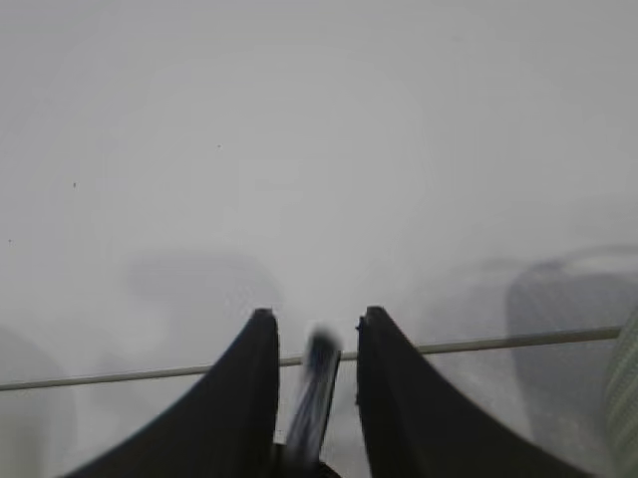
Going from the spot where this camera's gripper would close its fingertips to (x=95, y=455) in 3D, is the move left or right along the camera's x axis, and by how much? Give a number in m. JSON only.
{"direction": "left", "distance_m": 0.122}

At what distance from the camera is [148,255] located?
0.352 metres

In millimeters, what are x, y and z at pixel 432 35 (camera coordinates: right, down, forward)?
(109, -181, 480)

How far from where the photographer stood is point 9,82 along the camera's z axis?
1.680 feet

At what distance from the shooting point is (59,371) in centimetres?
30.4

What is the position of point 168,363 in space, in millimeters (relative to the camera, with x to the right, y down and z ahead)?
(-92, 87, 299)

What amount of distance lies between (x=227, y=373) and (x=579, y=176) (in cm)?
34.2

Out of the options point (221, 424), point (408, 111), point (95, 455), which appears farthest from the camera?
point (408, 111)

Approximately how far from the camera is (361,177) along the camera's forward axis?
0.376 meters

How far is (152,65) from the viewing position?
1.649ft

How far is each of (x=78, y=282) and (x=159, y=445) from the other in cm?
31.6

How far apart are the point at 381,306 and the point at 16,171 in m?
0.335

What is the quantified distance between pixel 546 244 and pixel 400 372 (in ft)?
0.896

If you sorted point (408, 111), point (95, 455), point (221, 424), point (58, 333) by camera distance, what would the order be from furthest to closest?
point (408, 111) → point (58, 333) → point (95, 455) → point (221, 424)

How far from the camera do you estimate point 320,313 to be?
0.309 meters

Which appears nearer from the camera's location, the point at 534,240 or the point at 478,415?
the point at 478,415

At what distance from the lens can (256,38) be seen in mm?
512

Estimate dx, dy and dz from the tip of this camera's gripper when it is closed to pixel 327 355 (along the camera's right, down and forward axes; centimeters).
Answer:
(0.5, 5.4, 16.9)

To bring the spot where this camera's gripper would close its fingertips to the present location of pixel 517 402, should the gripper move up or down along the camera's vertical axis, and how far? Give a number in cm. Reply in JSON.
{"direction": "down", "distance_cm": 7.2}

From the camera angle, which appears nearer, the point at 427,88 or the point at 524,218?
the point at 524,218

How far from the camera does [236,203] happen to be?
1.226 ft

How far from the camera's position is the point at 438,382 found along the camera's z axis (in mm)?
84

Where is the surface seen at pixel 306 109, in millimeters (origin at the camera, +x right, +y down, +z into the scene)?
(-13, -99, 433)

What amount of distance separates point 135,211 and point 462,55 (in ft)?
1.050

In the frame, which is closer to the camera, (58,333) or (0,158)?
(58,333)

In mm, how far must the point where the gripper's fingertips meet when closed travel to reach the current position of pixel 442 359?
185

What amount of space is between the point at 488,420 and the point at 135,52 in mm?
541
